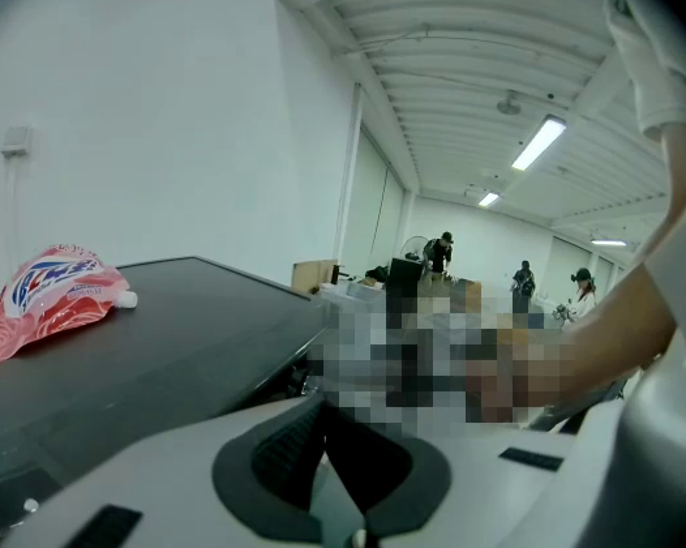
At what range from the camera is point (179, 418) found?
0.079 meters

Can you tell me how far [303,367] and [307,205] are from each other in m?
1.321

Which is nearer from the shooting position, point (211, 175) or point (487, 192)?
point (211, 175)

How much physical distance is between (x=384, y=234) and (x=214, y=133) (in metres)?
3.594

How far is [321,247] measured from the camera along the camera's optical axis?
1.647 meters

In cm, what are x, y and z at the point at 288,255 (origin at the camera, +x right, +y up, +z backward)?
(-35.9, 13.1, -127.7)

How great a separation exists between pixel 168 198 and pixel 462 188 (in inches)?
209.22

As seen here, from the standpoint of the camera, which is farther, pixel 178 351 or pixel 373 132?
pixel 373 132

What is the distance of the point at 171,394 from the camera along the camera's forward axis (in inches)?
3.30

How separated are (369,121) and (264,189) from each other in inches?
77.48

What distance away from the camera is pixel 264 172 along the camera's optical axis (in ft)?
3.075

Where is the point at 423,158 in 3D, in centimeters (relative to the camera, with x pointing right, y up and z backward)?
(152.7, 217.3, -340.5)

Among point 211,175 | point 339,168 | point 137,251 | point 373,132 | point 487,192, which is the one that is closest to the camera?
point 137,251

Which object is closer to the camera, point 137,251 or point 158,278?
point 158,278

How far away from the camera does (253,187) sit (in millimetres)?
902

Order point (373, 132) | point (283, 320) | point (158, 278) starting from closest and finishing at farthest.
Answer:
point (283, 320) < point (158, 278) < point (373, 132)

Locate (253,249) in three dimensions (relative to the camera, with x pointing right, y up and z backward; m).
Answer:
(-0.481, 0.139, -0.999)

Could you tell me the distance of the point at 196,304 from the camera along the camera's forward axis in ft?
0.691

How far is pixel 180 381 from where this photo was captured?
0.097m

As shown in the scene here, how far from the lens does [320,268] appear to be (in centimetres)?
164.8

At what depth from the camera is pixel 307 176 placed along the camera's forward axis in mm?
1268

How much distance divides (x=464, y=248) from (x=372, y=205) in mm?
3181

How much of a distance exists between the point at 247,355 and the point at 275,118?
1.226 m
